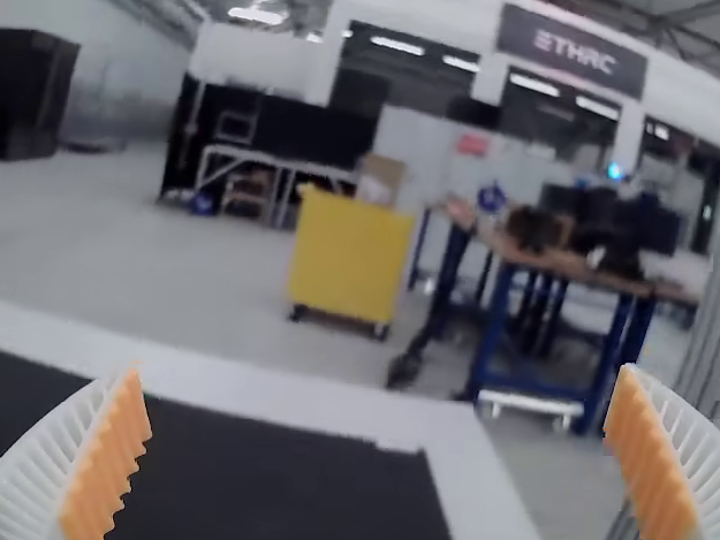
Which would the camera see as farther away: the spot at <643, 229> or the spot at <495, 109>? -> spot at <495, 109>
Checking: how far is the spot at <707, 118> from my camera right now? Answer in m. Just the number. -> 4.53
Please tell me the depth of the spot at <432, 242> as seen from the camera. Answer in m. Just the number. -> 4.96
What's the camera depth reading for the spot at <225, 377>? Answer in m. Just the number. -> 1.07
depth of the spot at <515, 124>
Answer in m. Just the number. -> 4.71
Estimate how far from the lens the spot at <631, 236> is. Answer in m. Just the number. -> 2.88
